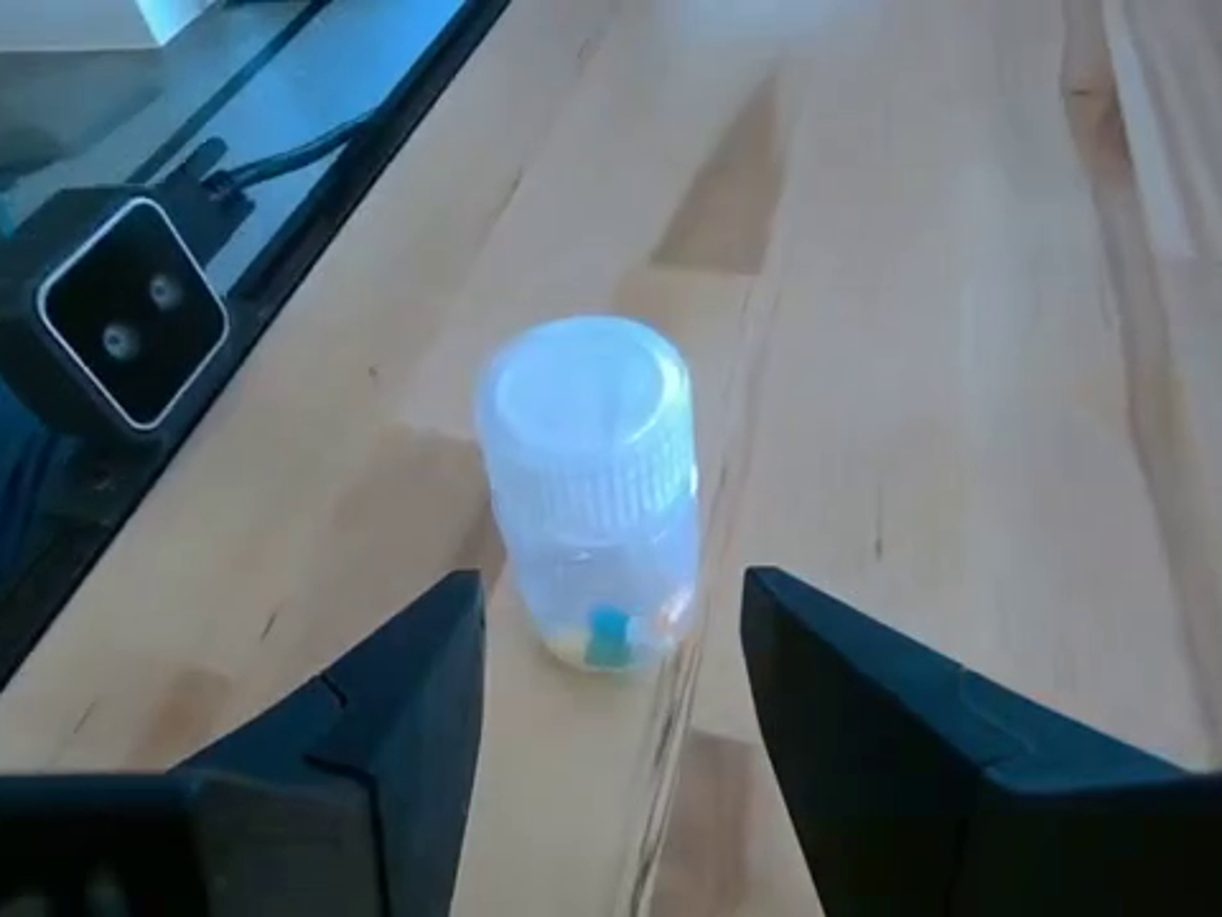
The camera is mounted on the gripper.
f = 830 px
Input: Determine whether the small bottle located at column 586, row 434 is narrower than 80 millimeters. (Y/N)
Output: Y
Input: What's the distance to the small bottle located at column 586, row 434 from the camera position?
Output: 115 millimeters
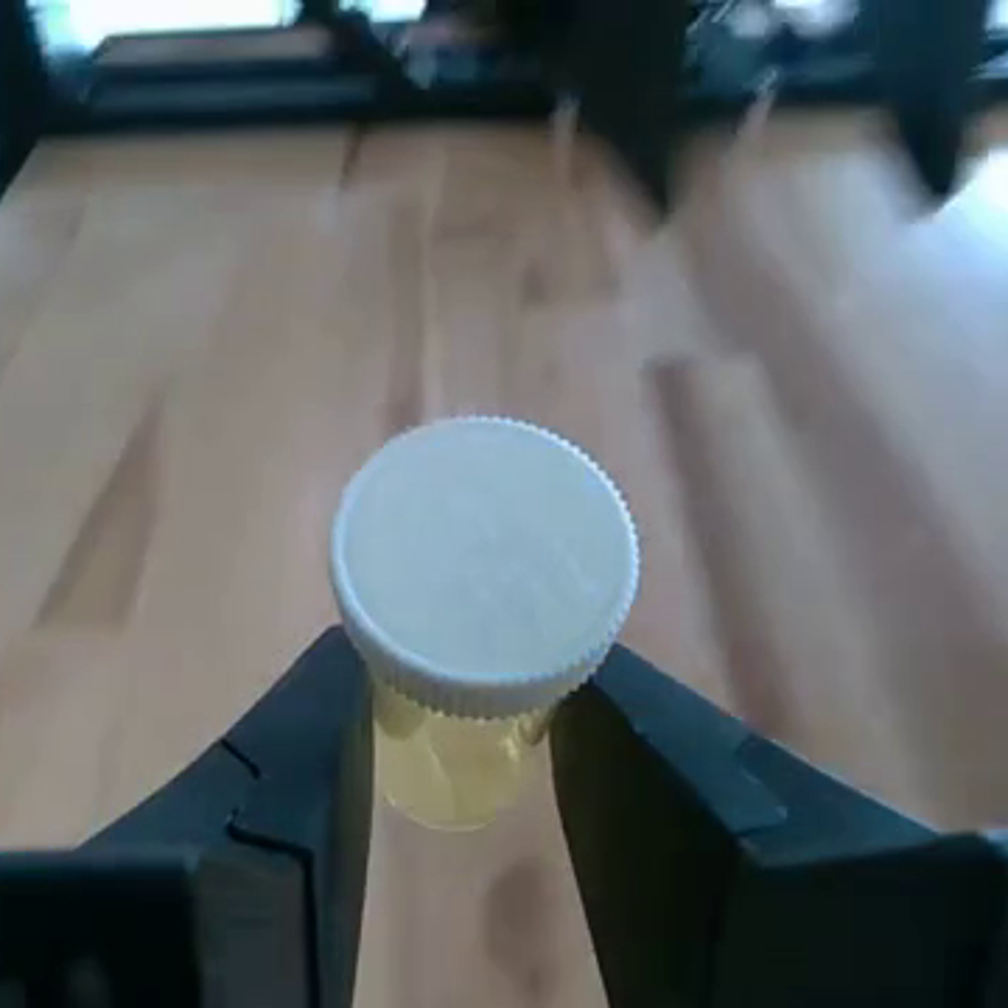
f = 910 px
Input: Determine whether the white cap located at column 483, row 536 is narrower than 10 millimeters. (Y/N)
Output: N
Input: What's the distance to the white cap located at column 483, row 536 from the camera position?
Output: 74 millimeters
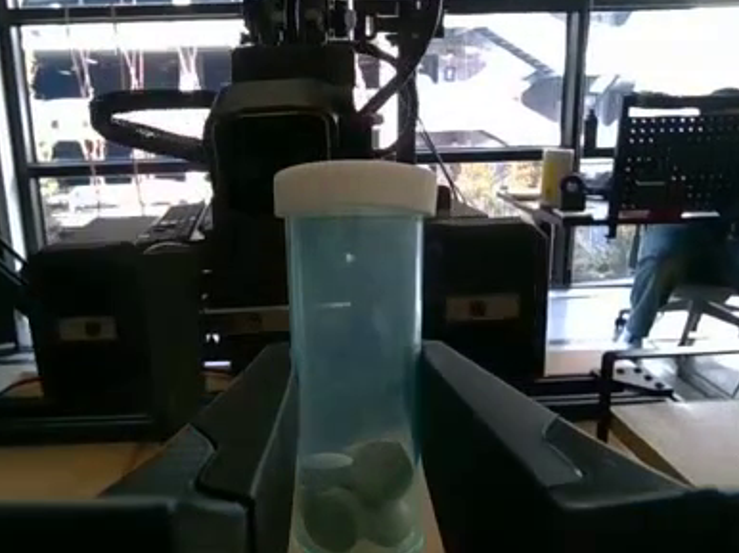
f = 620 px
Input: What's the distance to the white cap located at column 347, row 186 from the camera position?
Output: 92 millimeters
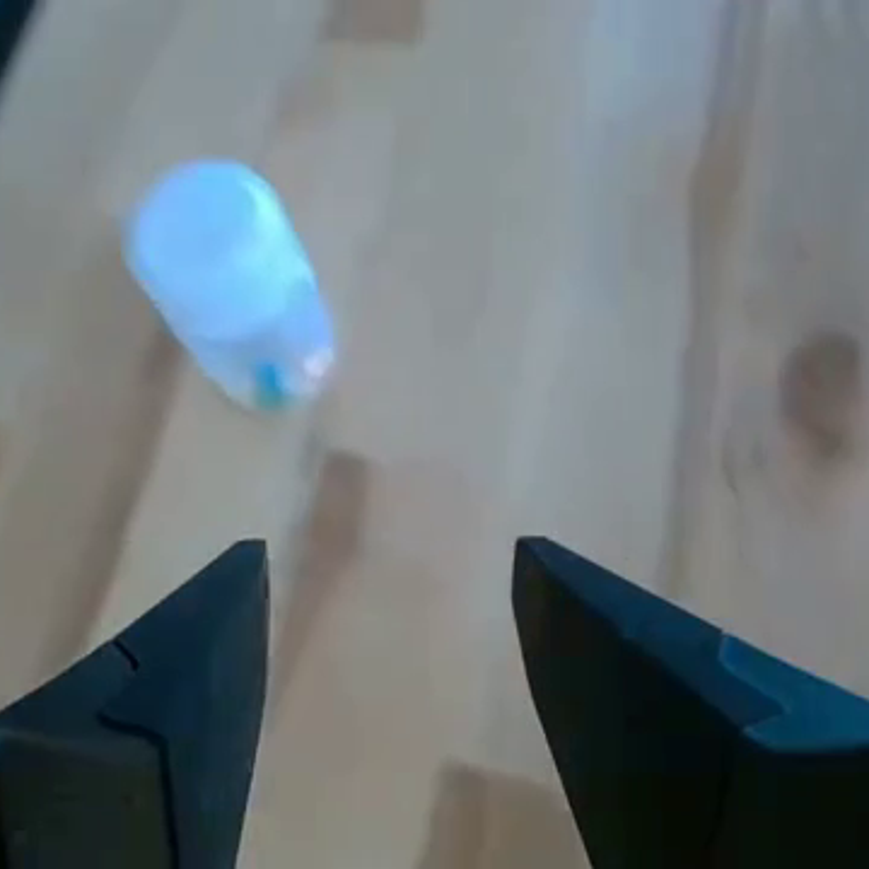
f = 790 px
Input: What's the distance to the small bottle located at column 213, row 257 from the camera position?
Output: 150 millimeters
